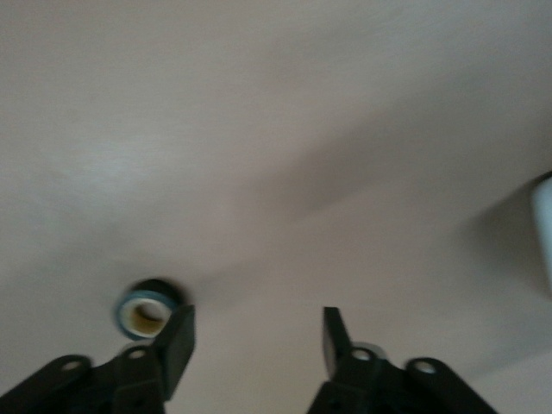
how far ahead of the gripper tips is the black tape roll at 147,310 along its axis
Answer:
12.1cm.
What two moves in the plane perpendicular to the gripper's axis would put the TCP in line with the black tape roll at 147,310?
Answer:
Left by 10.4cm, then down by 3.4cm.
